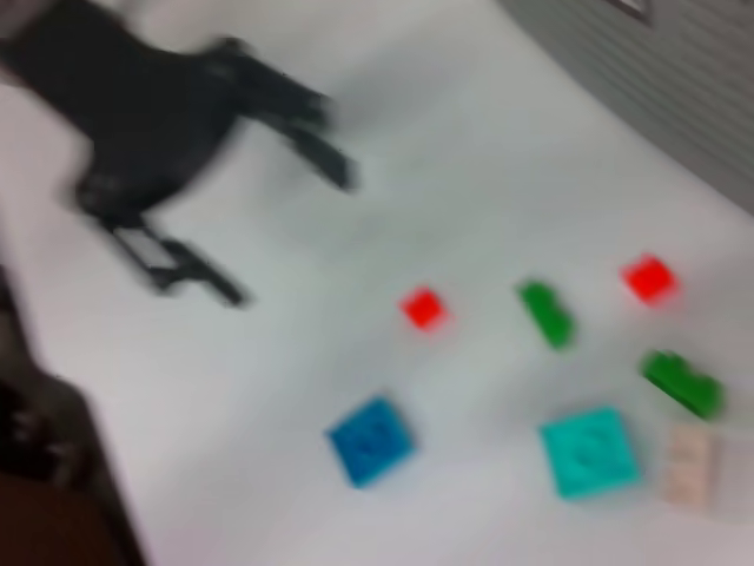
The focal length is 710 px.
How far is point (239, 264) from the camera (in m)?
0.420
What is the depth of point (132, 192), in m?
0.279
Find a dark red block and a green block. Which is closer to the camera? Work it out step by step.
Dark red block: pixel (650, 280), depth ≈ 31.2 cm
Green block: pixel (695, 389), depth ≈ 28.3 cm
Comparison: 28.3 < 31.2
Closer: green block
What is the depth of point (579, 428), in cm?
29.6
